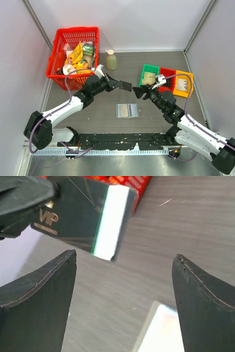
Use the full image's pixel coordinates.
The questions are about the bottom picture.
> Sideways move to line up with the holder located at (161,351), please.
Laterally, the holder located at (161,351) lies away from the gripper tips by 0.047 m right.
